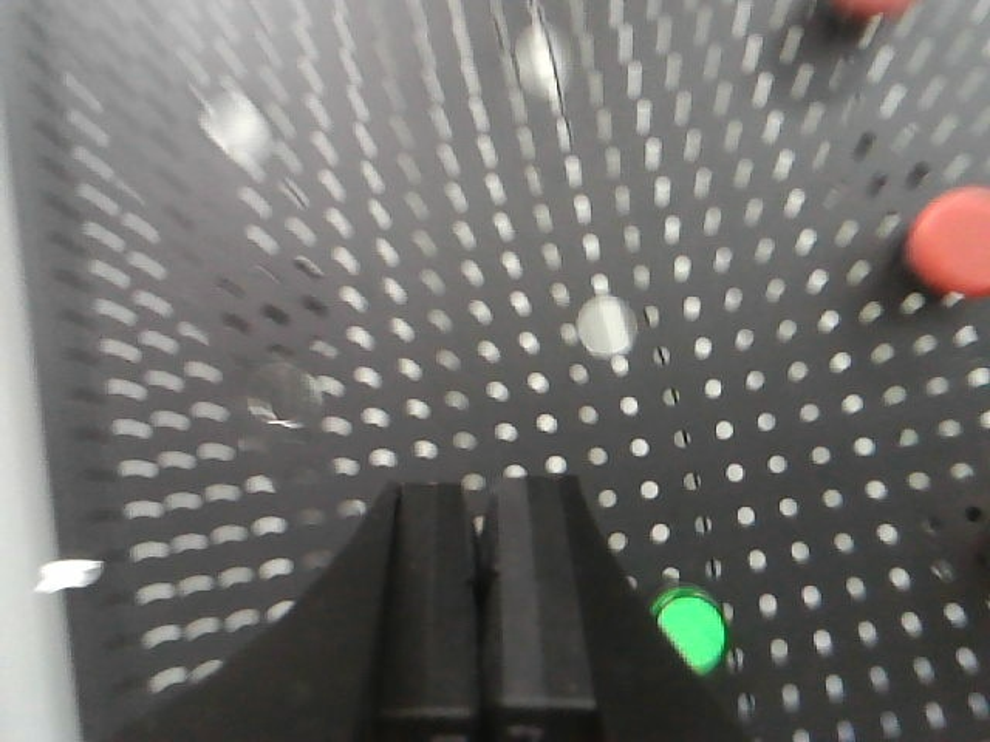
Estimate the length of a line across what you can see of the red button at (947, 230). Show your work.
Real size ≈ 3.5 cm
Endpoints: (947, 192), (947, 292)
Size in the image = 292 - 192 = 100 px
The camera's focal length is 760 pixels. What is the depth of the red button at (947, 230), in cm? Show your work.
Distance = focal length × real size / size in the image = 760 × 3.5 / 100 = 26.6 cm
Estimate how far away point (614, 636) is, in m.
0.077
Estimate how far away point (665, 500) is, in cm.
27.2
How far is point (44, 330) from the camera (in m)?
0.299
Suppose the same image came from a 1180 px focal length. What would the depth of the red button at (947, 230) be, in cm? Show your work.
Distance = focal length × real size / size in the image = 1180 × 3.5 / 100 = 41.3 cm
